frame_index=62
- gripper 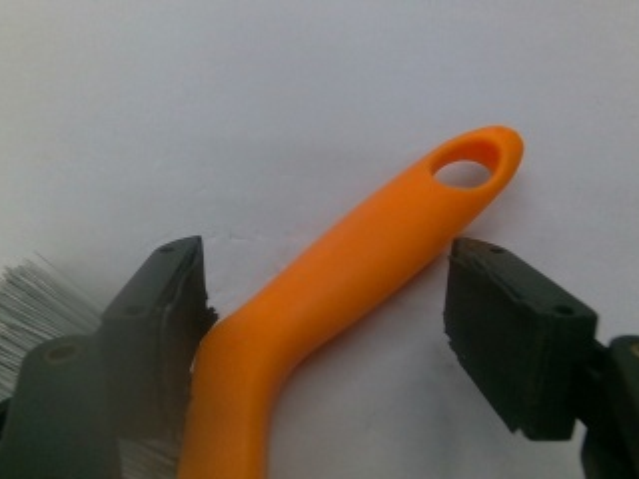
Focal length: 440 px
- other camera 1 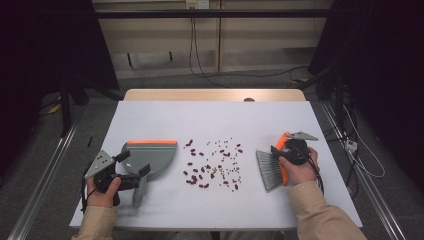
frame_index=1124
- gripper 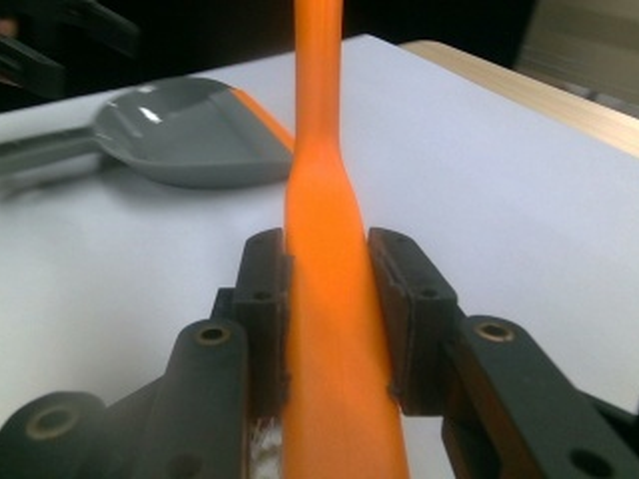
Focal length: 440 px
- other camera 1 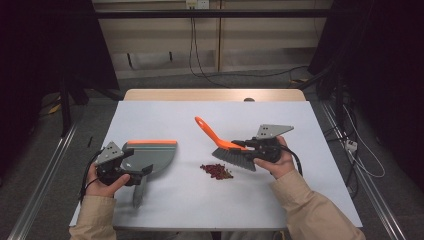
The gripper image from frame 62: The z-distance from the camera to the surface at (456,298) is 9 centimetres.
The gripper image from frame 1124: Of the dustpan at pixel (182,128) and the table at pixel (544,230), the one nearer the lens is the table.
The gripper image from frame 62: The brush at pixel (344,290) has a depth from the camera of 9 centimetres.
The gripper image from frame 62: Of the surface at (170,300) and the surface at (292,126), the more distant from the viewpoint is the surface at (292,126).
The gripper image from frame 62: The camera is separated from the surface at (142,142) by 15 centimetres.
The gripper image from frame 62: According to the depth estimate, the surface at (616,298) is 13 centimetres from the camera.
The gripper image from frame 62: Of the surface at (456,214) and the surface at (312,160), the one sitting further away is the surface at (312,160).
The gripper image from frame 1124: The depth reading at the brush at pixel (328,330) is 8 centimetres.
